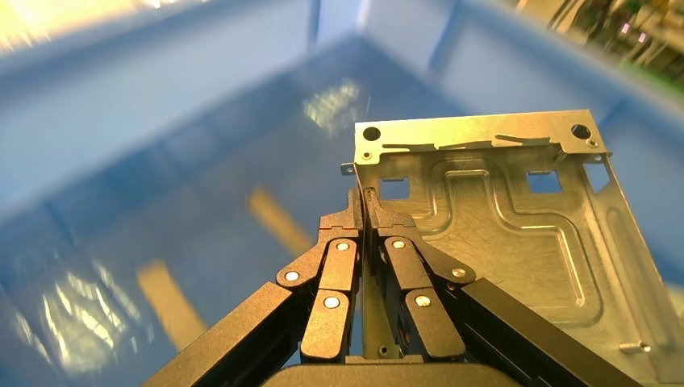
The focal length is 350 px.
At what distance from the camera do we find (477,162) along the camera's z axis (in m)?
0.173

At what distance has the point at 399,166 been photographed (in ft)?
0.562
